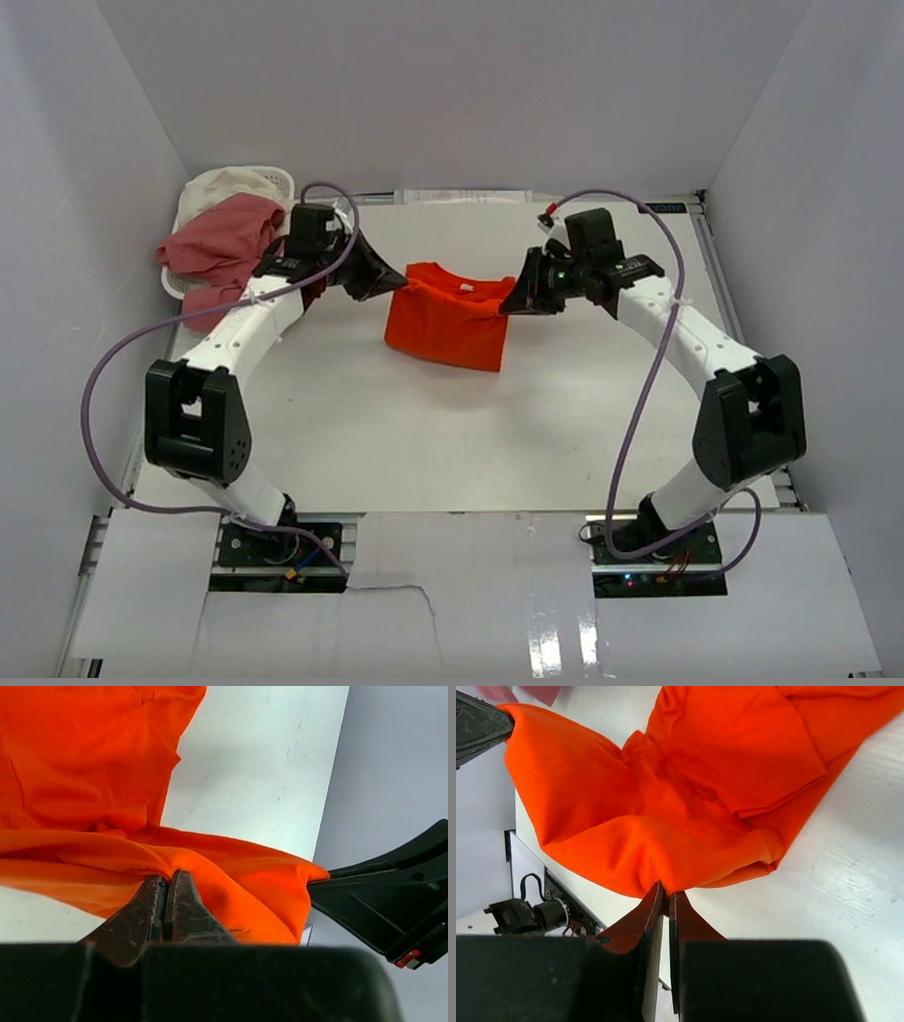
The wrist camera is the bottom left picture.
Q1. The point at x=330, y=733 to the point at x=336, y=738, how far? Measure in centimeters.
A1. Roughly 3.4 centimeters.

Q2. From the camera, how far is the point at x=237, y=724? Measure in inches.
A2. I'd say 17.9 inches.

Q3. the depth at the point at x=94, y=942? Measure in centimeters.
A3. 7.8 centimeters, roughly.

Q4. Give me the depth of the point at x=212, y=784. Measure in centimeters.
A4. The camera is 45.0 centimeters from the point at x=212, y=784.

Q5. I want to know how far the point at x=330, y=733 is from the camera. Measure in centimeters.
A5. It's 68.3 centimeters away.

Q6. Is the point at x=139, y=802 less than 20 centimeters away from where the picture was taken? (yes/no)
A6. No

